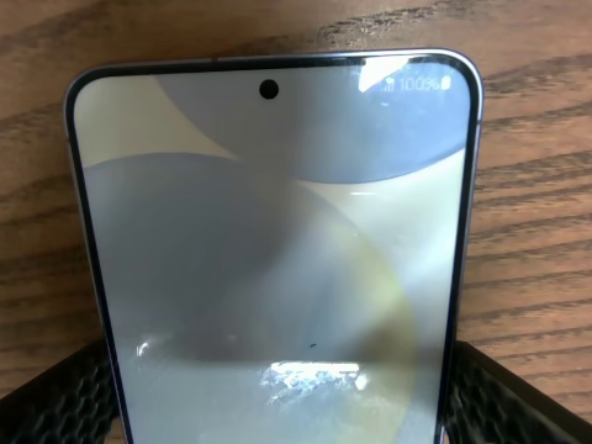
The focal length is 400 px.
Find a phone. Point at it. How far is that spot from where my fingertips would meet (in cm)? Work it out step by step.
Where the fingertips would meet: pixel (264, 364), depth ~ 9.5 cm
Phone: pixel (274, 170), depth ~ 7.3 cm
Forward = object depth - fingertip depth = 7.3 - 9.5 = -2.2 cm
Right of the fingertips ~ 0.2 cm
Down from the fingertips ~ -4.3 cm
Straight-line distance = sqrt(forward**2 + right**2 + down**2) = sqrt((-2.2)**2 + 0.2**2 + (-4.3)**2) = 4.8 cm
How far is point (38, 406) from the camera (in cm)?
6.8
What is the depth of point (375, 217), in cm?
7.6
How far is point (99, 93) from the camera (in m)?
0.071
